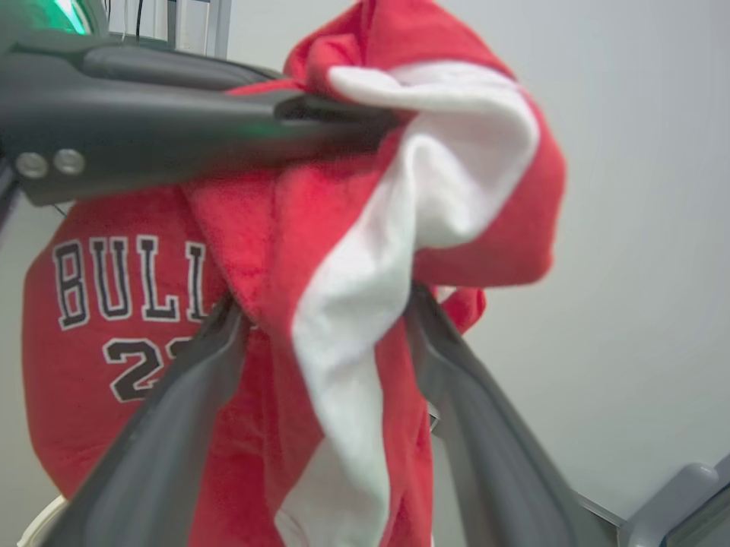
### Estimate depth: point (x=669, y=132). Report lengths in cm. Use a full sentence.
Point (x=669, y=132) lies at roughly 43.6 cm from the camera.

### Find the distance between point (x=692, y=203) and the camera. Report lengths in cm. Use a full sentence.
The estimated depth of point (x=692, y=203) from the camera is 44.7 cm.

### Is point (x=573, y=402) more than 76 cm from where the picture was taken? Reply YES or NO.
NO.

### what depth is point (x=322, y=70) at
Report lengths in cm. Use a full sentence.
From where the picture was taken, point (x=322, y=70) is about 7.3 cm away.

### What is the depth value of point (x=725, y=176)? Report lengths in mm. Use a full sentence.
Seen from the camera, point (x=725, y=176) lies at a depth of 425 mm.

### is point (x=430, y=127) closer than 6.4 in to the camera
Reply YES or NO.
YES.

